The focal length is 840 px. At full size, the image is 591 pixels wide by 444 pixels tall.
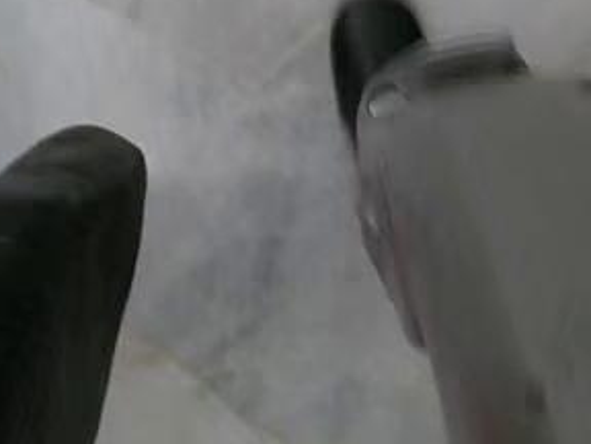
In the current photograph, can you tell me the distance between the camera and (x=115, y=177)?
91 mm

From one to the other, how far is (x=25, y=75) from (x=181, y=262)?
0.594 feet

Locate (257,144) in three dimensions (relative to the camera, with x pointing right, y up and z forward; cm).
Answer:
(-2.9, 5.9, 62.5)

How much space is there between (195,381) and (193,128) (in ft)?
0.65

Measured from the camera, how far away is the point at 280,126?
24.46 inches

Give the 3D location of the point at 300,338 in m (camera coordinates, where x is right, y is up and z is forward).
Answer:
(0.004, -0.087, 0.663)

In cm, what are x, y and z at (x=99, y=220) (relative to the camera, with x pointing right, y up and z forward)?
(-1.9, 0.0, 8.3)

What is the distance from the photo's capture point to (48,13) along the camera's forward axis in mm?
604

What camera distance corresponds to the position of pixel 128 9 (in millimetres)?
603

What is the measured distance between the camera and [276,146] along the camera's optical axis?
0.63 m

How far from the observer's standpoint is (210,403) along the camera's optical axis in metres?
0.68

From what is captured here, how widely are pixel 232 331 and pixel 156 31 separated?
0.24m

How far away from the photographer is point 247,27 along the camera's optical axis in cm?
60.4

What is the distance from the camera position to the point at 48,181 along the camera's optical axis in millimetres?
83

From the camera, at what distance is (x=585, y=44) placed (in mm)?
599
